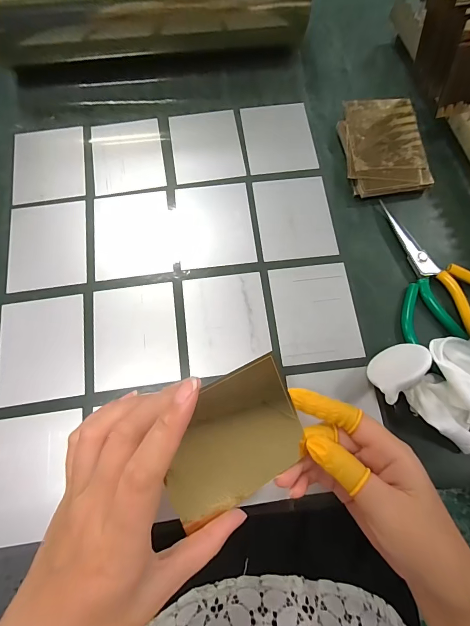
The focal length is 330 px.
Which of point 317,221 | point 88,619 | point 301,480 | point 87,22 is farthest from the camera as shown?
point 87,22

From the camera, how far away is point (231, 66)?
42.5cm

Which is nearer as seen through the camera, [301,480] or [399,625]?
[301,480]

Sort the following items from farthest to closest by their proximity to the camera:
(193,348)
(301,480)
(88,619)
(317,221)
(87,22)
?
(87,22), (317,221), (193,348), (301,480), (88,619)

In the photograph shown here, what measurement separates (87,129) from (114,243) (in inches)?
6.28

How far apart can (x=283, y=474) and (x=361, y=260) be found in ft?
0.738

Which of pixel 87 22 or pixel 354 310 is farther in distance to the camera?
pixel 87 22

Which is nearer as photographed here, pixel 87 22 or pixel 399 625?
pixel 399 625

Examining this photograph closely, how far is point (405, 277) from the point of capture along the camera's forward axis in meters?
0.336

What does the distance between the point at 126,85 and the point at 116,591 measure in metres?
0.499

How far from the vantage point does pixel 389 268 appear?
34.2cm

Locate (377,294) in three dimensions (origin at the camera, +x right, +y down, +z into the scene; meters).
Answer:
(0.145, -0.018, 0.334)

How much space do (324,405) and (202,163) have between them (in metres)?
0.295

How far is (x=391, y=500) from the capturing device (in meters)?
0.207

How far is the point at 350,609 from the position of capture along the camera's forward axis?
325mm

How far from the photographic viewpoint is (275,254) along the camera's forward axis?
34.5cm

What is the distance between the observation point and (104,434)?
0.175 meters

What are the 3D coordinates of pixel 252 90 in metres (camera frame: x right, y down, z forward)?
(0.021, -0.278, 0.411)

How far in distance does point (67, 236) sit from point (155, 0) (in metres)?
0.325

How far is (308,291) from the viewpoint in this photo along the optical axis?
1.102ft

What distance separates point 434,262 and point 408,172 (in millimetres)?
104

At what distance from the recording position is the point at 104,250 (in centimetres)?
34.6

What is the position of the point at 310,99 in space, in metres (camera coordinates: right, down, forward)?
(0.093, -0.263, 0.406)
